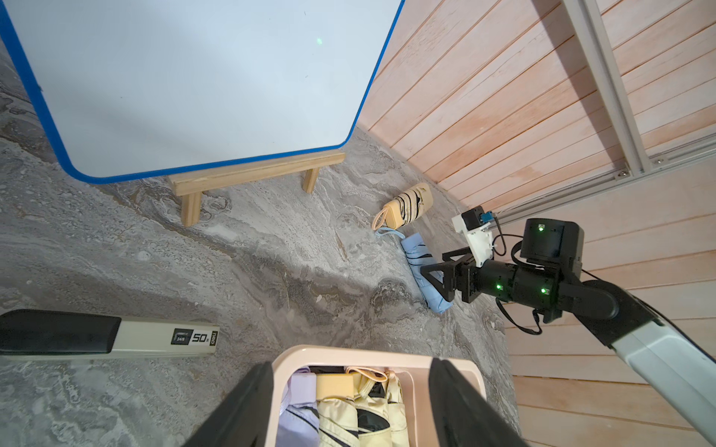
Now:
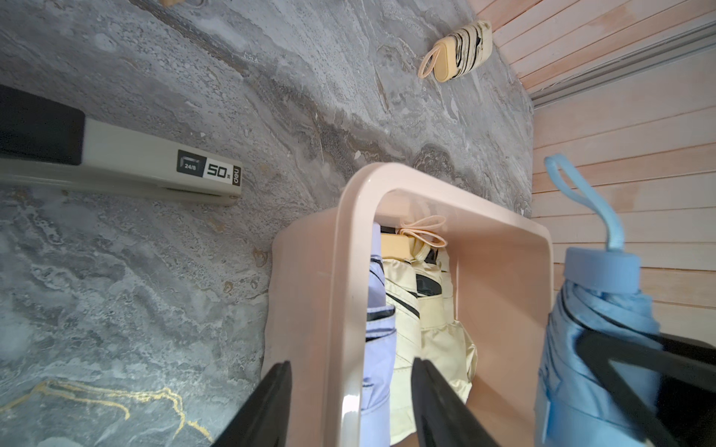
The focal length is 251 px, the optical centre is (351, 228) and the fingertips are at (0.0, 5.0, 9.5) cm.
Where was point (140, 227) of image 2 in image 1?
[136, 382]
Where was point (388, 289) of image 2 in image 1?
[328, 429]
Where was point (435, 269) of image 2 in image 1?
[380, 403]
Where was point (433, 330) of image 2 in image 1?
out of view
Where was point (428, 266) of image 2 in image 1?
[373, 400]
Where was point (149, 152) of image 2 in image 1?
[154, 335]
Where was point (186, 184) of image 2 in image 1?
[176, 351]
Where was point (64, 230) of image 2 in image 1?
[83, 391]
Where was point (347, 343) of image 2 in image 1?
out of view
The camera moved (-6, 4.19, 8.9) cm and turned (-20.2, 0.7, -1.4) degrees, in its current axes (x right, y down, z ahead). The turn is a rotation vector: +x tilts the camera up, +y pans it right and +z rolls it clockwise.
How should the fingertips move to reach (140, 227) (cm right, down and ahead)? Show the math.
Match in image 1: (136, 382)
Lens distortion: small, but non-square pixels can throw off triangulation
Depth by eye ≈ 16.9 cm
Right of the camera = (x - centre x) · depth / focal length = (140 - 351) · 16.9 / 251 = -14.2 cm
Down from the camera = (y - centre y) · depth / focal length = (227 - 228) · 16.9 / 251 = -0.1 cm
Offset = (right, down, depth) - fingertips = (-14.2, -0.1, 16.9) - (0.0, 5.0, 9.5) = (-14.2, -5.1, 7.4) cm
Would the fingertips close on that exact spot? no
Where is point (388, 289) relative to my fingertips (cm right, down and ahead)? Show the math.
Match in image 1: (328, 429)
Lens distortion: small
Without the rotation = (328, 429) rotated by (20.2, -0.7, 1.4) degrees = (326, 312)
Disparity in x = 326 - 388 = -62 px
Pixels from centre = 326 - 351 = -25 px
Depth = (focal length · move right - pixels from centre · move ahead) / disparity = (251 · (-6) - (-25) · 8.9) / (-62) = (-1506 - (-222.5)) / (-62) = -1283.5 / (-62) = 20.7 cm
Right of the camera ≈ 3.0 cm
Down from the camera ≈ 4.7 cm
Offset = (right, down, depth) - fingertips = (3.0, 4.7, 20.7) - (0.0, 5.0, 9.5) = (3.0, -0.3, 11.2) cm
Would the fingertips close on that exact spot? no
